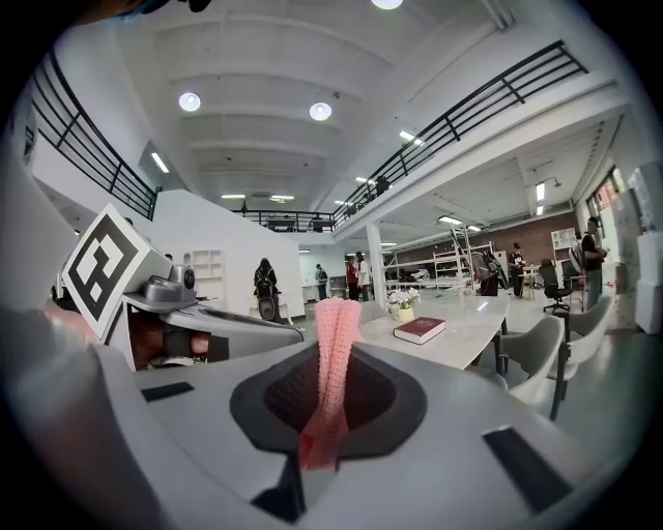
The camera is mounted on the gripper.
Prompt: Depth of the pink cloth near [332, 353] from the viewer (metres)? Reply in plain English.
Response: 0.08 meters.

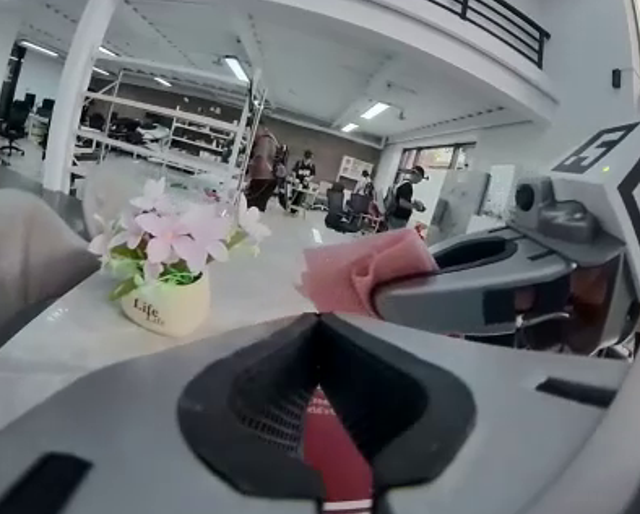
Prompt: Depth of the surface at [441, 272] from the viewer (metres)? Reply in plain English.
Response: 0.14 meters.

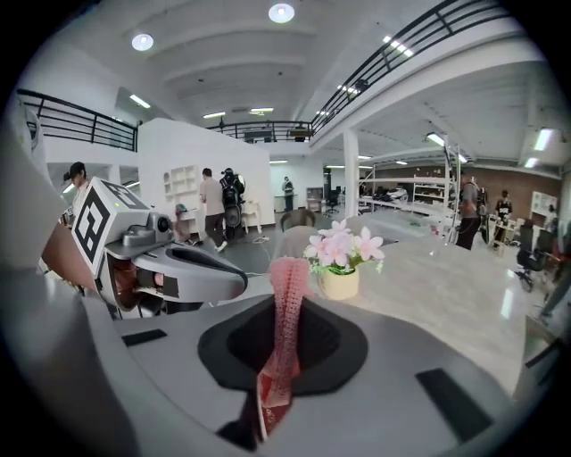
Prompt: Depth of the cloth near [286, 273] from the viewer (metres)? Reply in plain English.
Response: 0.09 meters.

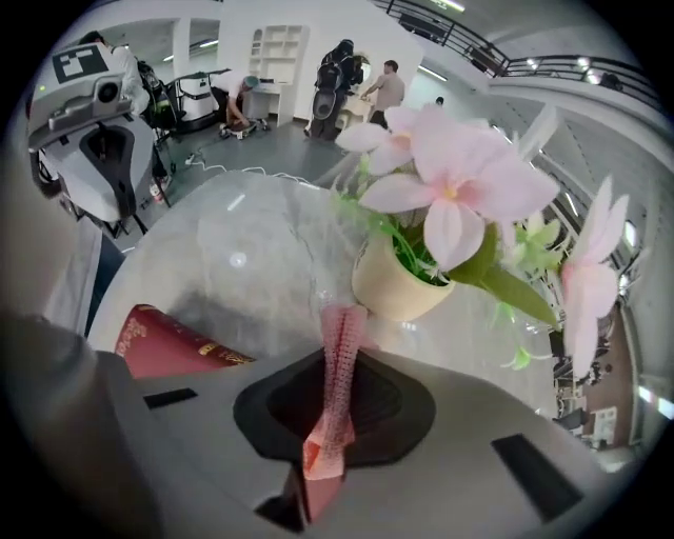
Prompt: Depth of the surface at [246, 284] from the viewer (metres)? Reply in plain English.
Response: 0.16 meters.

